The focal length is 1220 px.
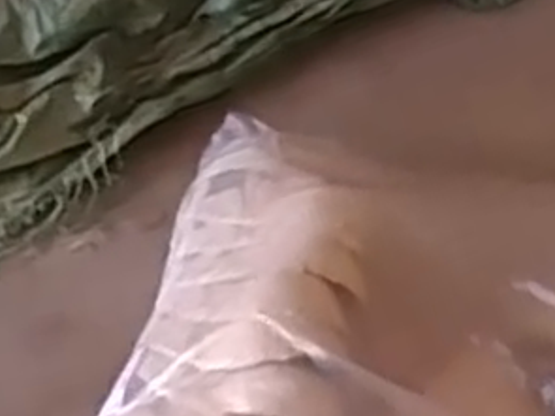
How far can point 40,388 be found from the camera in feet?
3.02

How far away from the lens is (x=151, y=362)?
0.75m

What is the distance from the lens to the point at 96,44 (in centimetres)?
113.5

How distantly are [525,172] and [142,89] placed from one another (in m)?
0.36

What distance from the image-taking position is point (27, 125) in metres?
1.03

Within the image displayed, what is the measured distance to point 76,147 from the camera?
3.445 ft

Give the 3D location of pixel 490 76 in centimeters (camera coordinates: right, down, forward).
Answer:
(20.6, -12.8, 117.3)

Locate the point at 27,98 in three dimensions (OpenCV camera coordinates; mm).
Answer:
(-214, -94, 1051)

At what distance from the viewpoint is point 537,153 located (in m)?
1.14

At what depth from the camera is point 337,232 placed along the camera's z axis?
73.9 centimetres

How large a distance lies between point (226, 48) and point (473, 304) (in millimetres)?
416

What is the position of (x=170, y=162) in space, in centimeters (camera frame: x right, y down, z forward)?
(-9.2, -4.0, 106.3)

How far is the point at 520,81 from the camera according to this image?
1165 mm

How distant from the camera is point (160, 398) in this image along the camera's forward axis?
2.379ft
